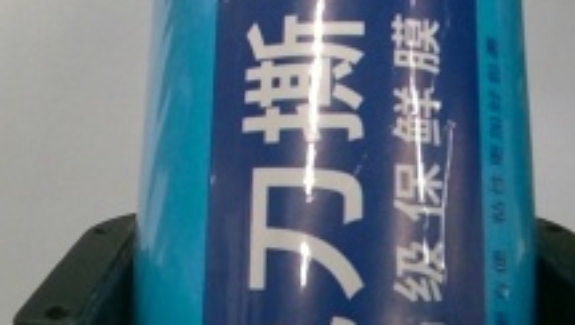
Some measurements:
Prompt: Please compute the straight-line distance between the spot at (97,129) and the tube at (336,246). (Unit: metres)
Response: Straight line: 0.187 m.

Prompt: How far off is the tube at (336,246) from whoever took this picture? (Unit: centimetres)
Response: It's roughly 6.4 cm from the lens.

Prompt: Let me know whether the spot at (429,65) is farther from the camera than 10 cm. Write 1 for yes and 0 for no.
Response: 0

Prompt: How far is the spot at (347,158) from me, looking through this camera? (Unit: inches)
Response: Around 2.6 in.

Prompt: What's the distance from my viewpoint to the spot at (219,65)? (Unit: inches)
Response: Around 2.9 in.

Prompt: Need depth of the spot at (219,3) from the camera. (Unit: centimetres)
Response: About 7.5 cm.

